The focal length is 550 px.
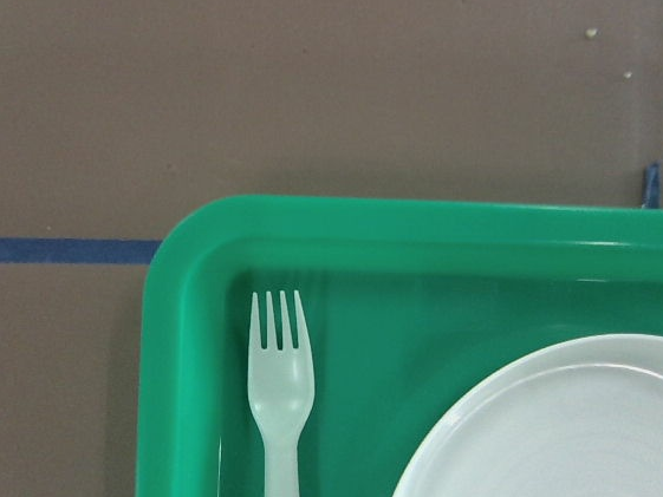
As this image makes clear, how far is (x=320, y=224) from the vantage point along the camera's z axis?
188 mm

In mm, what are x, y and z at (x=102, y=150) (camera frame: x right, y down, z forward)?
(-92, -39, 219)

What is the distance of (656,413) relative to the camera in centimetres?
22.0

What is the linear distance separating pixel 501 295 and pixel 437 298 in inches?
1.04

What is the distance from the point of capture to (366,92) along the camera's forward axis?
0.745ft

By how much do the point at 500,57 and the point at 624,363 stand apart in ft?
0.437

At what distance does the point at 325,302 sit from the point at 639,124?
15.3 cm

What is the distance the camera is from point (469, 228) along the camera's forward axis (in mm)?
192

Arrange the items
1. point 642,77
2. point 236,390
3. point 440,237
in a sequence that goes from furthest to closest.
point 642,77
point 236,390
point 440,237

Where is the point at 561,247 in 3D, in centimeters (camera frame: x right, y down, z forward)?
(8.1, 0.0, 19.6)

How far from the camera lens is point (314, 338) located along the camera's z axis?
218 mm

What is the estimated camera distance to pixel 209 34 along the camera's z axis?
0.733 ft

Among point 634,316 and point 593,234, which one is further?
point 634,316

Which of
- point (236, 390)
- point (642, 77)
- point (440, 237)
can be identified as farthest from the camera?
point (642, 77)

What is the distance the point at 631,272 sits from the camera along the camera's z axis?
0.221m

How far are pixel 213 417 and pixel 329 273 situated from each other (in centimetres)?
7.2

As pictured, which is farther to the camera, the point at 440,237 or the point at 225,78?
the point at 225,78

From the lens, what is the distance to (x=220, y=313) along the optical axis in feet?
0.700

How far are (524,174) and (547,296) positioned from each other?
0.170 ft

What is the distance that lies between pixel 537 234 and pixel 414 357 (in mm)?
68

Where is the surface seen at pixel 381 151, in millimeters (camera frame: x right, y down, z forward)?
(20, -40, 226)

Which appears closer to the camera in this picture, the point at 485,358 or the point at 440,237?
the point at 440,237

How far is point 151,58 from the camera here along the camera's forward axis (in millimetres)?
221
